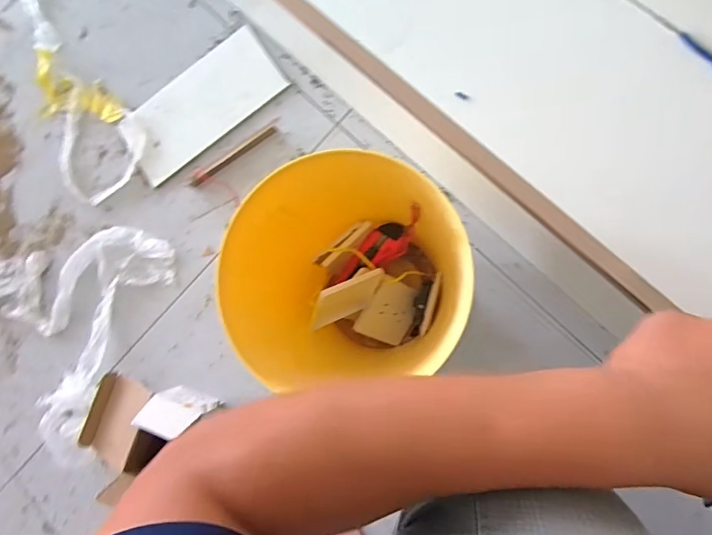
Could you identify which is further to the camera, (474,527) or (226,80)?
(226,80)

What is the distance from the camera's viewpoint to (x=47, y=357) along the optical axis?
29.97 inches

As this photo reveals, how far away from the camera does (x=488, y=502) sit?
0.237 meters

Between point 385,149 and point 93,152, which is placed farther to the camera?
point 93,152

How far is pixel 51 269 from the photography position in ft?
2.541

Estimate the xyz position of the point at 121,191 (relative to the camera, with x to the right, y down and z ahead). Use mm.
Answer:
(-402, -130, 754)

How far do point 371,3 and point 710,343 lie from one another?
17.61 inches

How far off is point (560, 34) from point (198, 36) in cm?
57.7

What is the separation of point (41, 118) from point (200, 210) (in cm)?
36.6

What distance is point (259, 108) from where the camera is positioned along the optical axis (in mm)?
715

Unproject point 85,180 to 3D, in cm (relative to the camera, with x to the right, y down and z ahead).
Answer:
(-47.3, -15.2, 77.0)

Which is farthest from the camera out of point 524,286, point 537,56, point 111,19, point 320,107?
point 111,19

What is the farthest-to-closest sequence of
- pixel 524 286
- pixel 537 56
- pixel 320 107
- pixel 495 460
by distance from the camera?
pixel 320 107 → pixel 524 286 → pixel 537 56 → pixel 495 460

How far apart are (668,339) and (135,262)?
0.734 m

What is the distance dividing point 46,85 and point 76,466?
65.0cm

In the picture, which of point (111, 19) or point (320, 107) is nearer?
point (320, 107)

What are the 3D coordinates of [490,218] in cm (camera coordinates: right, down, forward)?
(19.1, -7.1, 62.7)

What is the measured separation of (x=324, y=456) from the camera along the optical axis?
224mm

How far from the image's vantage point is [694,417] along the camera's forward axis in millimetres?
218

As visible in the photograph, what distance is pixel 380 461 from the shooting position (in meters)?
0.228

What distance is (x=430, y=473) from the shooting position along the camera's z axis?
0.226m

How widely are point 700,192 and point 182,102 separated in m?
0.723

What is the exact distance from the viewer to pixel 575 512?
8.85 inches
